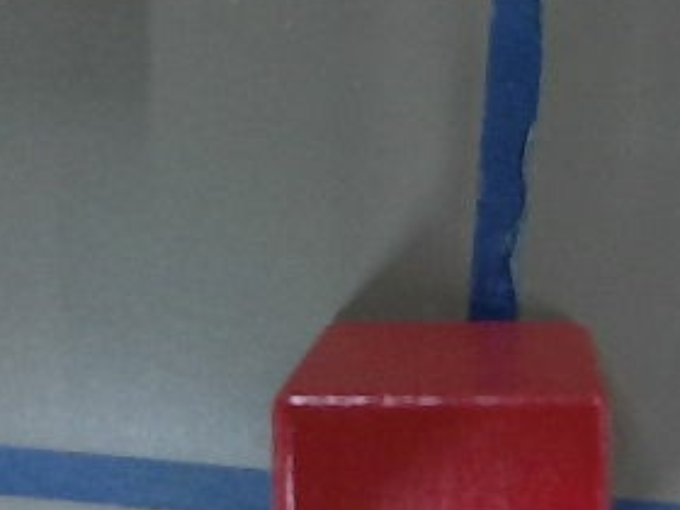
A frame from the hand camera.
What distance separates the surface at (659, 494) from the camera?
21.0 cm, roughly.
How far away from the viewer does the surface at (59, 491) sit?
22.8 cm or so.
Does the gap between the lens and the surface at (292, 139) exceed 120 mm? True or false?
True.
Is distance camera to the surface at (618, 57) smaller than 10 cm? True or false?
False.
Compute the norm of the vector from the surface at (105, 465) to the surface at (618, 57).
12.4 cm or so.
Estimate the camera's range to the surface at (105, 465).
22.5 cm or so.
